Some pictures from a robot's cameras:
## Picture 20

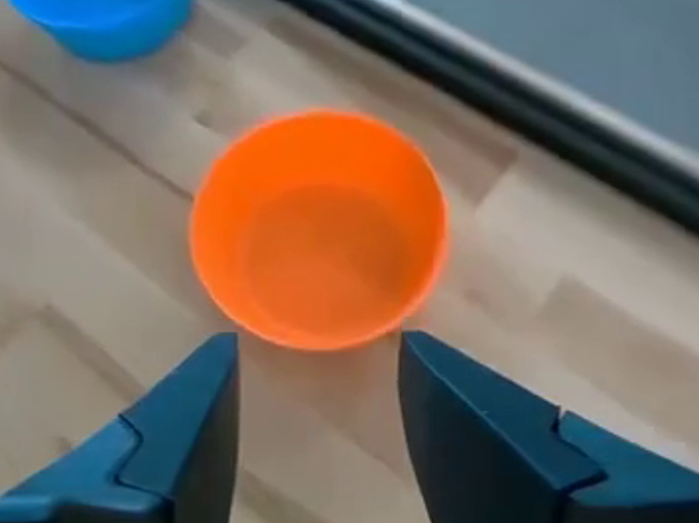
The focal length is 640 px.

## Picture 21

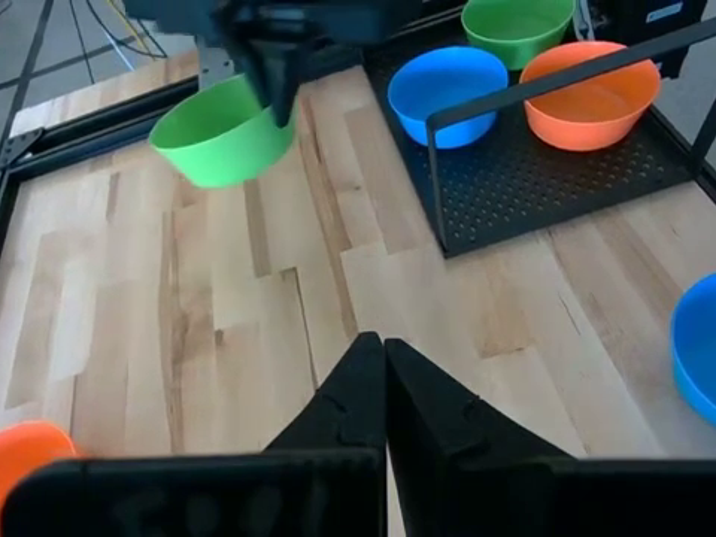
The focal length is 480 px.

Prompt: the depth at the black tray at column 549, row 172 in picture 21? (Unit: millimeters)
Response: 464mm.

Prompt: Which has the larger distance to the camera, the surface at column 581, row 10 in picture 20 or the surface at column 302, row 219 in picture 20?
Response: The surface at column 581, row 10 in picture 20.

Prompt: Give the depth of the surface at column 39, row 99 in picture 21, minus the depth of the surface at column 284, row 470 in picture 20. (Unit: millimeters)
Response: 2318mm.

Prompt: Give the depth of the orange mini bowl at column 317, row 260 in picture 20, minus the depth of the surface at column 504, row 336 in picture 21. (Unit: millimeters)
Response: -52mm.

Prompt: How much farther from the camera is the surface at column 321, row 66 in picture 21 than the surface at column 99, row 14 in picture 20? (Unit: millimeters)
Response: 225mm.

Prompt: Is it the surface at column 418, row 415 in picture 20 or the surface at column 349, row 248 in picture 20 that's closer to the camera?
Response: The surface at column 418, row 415 in picture 20.

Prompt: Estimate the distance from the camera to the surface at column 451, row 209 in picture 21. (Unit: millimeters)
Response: 462mm.

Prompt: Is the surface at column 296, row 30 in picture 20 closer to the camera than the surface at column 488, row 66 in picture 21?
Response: Yes.

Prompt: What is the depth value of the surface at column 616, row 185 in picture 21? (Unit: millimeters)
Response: 439mm.

